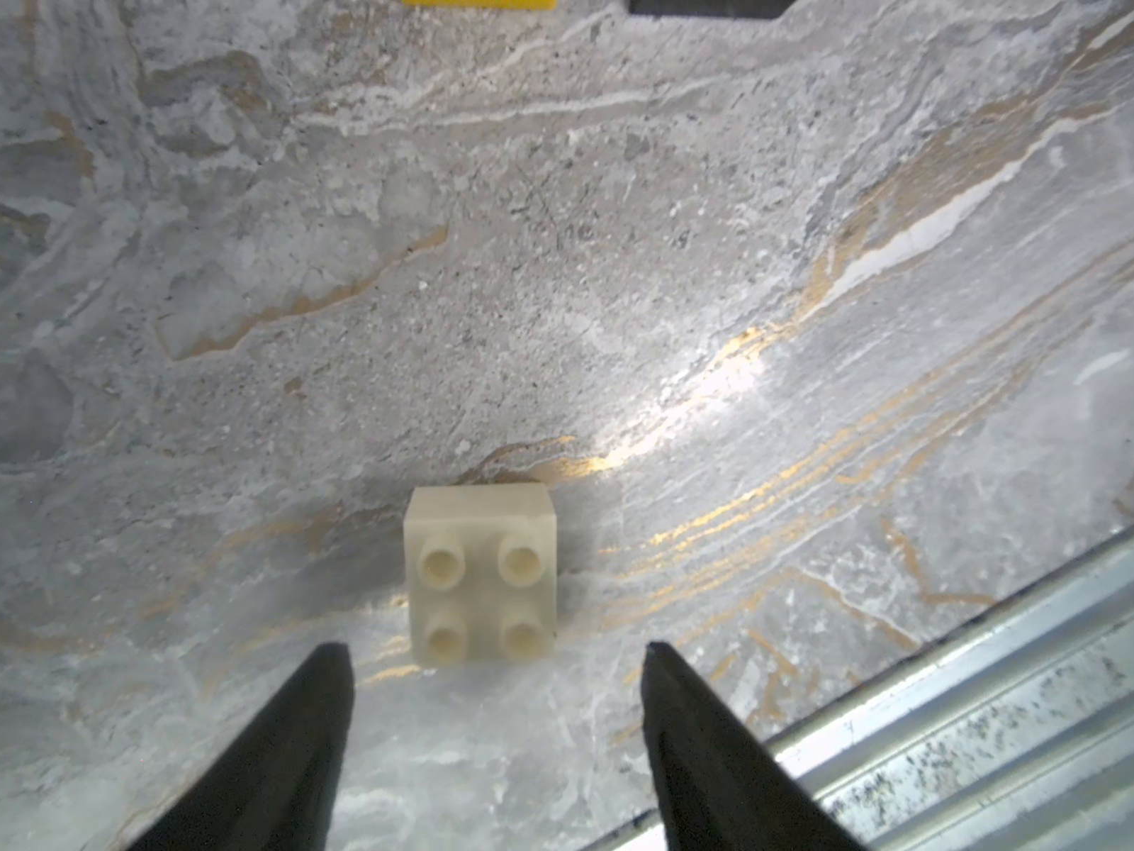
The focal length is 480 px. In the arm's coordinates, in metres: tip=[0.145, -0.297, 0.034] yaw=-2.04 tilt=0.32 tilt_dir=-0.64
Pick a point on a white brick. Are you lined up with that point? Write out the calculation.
White brick: pixel (482, 574)
Going straight down, the gripper lands at: (495, 643)
Gap right in the picture ≈ -0.003 m
Gap up in the picture ≈ 0.014 m
Picture right, in the arm's axes = (cos(yaw), sin(yaw)) = (cos(-2.04), sin(-2.04)) = (-0.452, -0.892)
Picture up, in the arm's axes = (-sin(yaw), cos(yaw)) = (0.892, -0.452)
Move = gap right × picture right + gap up × picture up = -0.003 × (-0.452, -0.892) + 0.014 × (0.892, -0.452) = (0.014, -0.004) m
Target = tip + move = (0.145, -0.297) + (0.014, -0.004) = (0.159, -0.301) m
Length of the move = √(0.014² + (-0.004)²) = 0.015 m
Lined up (within 0.02 m)? 0.015 < 0.02, so yes
